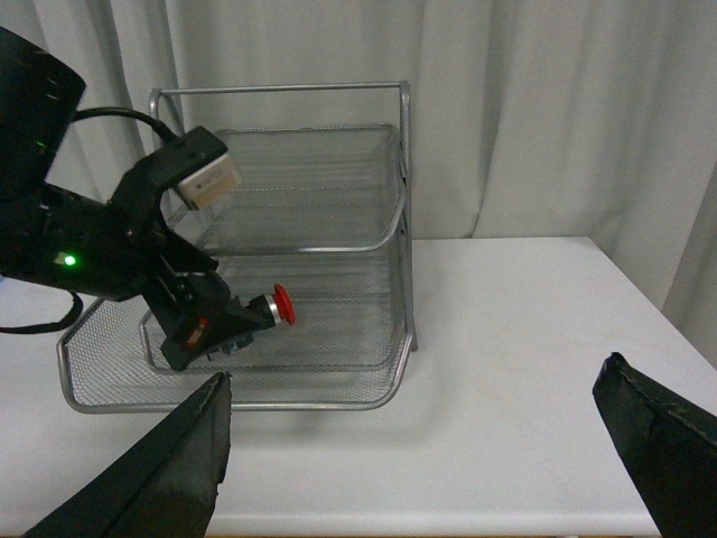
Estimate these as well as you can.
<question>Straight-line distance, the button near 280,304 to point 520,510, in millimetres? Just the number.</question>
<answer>244</answer>
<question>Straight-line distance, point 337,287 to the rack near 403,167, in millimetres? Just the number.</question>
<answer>224</answer>
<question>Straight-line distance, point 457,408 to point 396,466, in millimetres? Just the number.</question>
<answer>89</answer>
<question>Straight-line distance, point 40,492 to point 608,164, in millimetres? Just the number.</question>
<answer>760</answer>
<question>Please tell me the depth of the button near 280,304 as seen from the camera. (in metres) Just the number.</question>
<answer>0.367</answer>
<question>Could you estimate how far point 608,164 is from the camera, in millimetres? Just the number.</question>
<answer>638</answer>
